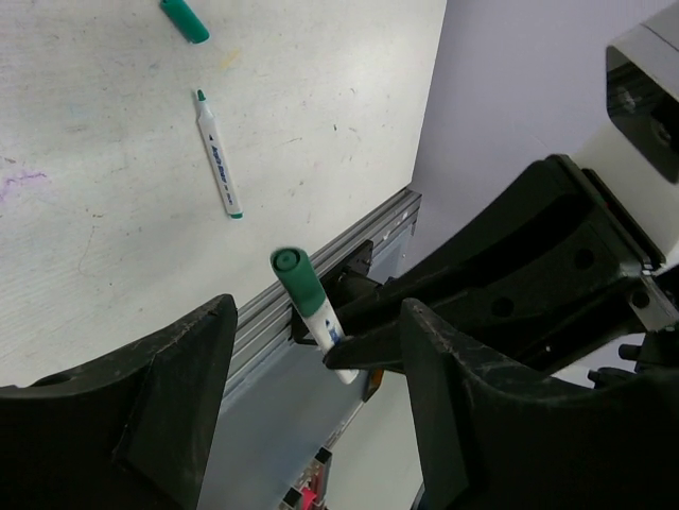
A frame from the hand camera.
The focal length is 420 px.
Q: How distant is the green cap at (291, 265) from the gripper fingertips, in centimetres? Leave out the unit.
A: 2.4
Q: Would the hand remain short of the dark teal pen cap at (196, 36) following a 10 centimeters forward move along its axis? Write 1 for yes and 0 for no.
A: 1
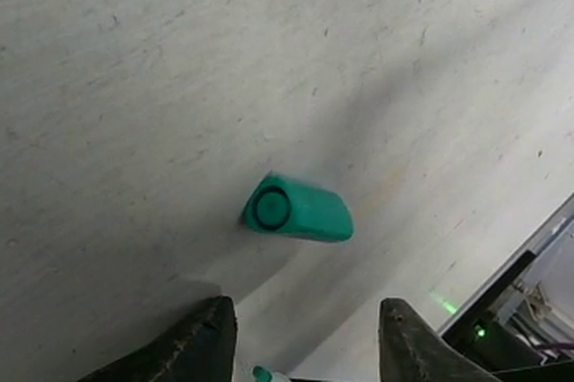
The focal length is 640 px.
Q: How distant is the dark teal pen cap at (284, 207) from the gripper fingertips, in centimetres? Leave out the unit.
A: 3.0
